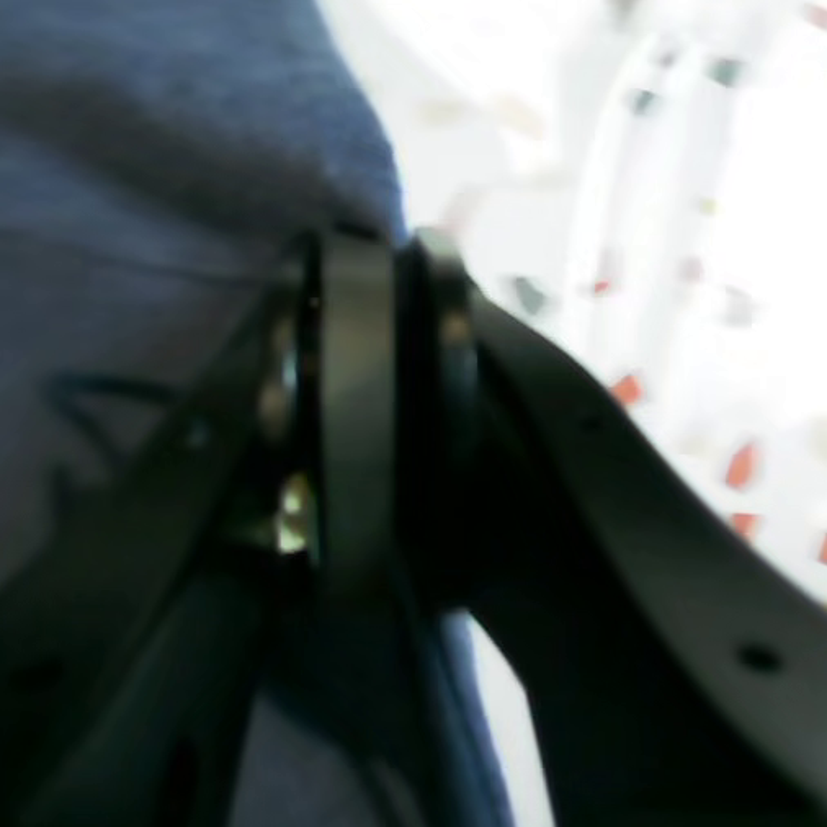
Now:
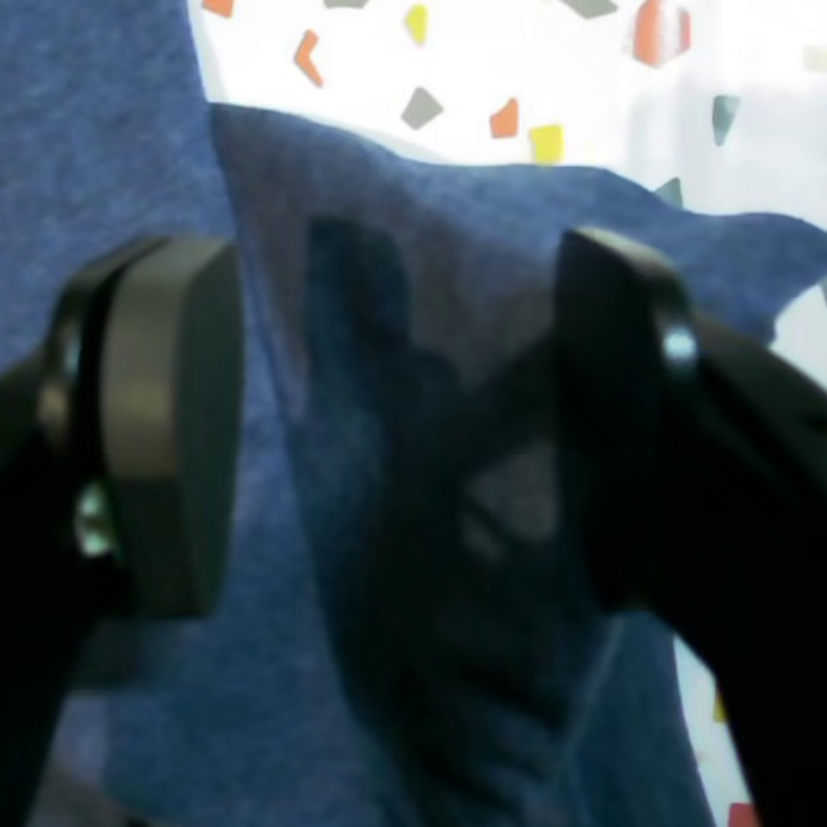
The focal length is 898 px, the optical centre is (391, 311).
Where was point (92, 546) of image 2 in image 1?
on the gripper
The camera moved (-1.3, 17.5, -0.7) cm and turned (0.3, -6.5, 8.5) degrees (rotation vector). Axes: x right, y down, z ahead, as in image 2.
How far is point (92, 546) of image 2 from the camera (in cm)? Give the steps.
Same point in image 1: it moves with the camera, so can't triangulate
Depth ≈ 8.4 cm
